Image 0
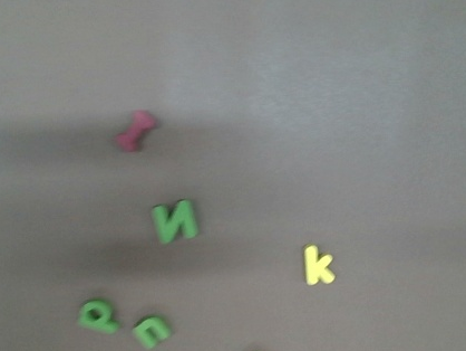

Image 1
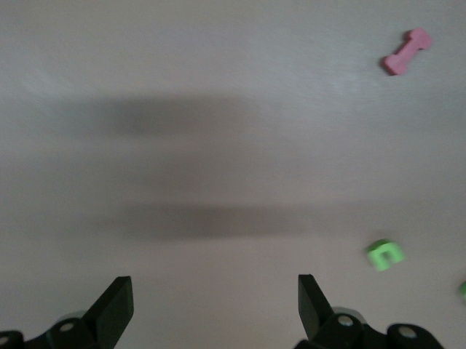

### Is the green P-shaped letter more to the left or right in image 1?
right

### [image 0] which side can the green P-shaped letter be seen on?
left

